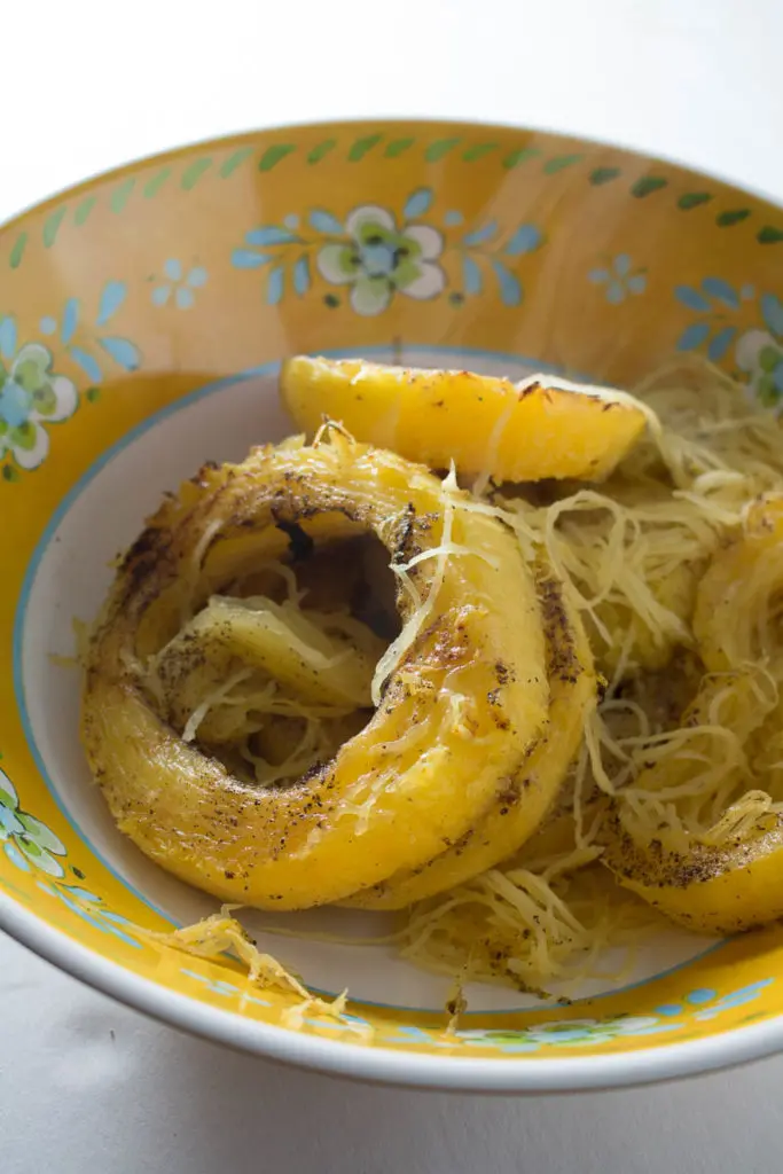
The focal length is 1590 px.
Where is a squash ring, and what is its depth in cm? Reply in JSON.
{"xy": [413, 712], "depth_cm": 32.4}
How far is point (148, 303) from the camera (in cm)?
42.8
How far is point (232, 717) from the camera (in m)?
0.367
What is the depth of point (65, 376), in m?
0.407
